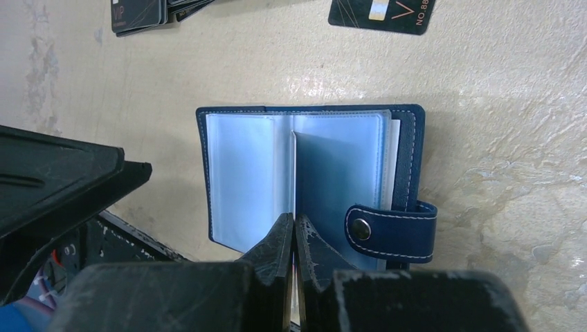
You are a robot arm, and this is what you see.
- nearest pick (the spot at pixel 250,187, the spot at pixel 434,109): The spot at pixel 434,109
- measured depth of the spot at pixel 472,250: 5.7 inches
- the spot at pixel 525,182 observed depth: 5.1 inches
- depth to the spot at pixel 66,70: 13.3 inches
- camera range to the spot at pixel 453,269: 5.9 inches
